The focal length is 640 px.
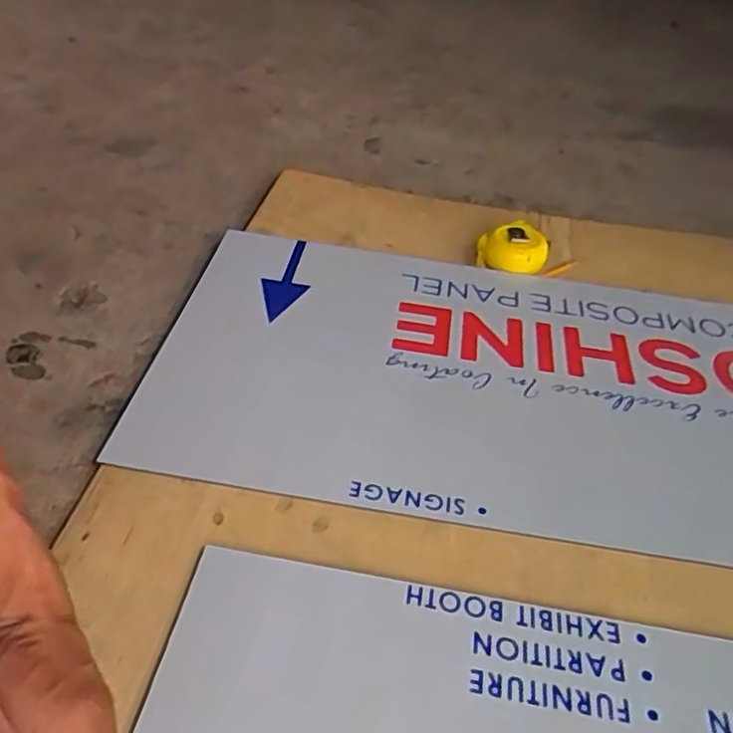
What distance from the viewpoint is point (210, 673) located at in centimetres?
44.6

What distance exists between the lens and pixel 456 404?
2.100 ft

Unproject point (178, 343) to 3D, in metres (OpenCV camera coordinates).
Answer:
(-0.199, -0.025, 0.681)

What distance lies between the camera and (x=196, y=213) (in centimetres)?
86.2

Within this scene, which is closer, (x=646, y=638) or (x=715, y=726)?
(x=715, y=726)

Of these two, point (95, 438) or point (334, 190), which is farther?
point (334, 190)

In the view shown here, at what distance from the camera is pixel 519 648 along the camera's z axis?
44.3cm

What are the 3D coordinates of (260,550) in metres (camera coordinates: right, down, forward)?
(-0.081, 0.140, 0.492)

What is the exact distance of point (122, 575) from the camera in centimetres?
47.2

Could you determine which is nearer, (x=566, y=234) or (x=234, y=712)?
(x=234, y=712)

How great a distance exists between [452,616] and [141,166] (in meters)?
0.78

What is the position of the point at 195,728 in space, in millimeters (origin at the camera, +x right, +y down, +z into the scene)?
(-115, 244, 434)

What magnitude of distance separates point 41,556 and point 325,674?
230 millimetres

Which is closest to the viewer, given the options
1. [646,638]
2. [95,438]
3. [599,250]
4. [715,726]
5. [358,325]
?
[715,726]

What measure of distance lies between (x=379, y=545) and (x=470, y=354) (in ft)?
0.79

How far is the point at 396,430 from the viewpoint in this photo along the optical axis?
2.217 ft

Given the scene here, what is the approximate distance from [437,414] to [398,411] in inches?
1.57

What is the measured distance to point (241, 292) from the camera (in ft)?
2.34

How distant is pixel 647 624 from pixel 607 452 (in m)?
0.22

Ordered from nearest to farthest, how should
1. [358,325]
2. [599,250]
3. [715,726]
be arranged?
1. [715,726]
2. [358,325]
3. [599,250]

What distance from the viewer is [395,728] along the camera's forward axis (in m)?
0.42

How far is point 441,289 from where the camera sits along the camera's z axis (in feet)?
2.42

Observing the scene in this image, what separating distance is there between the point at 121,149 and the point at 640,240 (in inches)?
30.64
